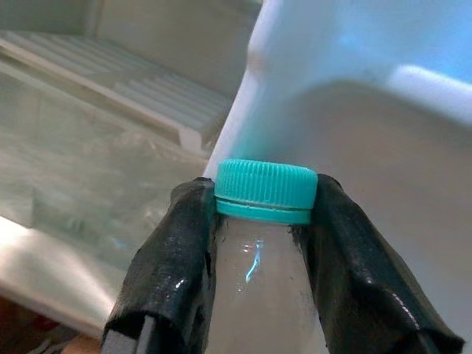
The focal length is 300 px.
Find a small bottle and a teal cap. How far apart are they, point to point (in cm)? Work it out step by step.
Small bottle: pixel (264, 313), depth: about 9.4 cm
Teal cap: pixel (253, 189), depth: about 8.1 cm
Difference across the image: about 4.1 cm
Depth difference = 9.4 - 8.1 = 1.3 cm
Distance = sqrt(difference across the image^2 + depth difference^2) = sqrt(4.1^2 + 1.3^2) = 4.3 cm
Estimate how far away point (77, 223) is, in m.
0.410
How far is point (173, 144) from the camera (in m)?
0.332
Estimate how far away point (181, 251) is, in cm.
6.0
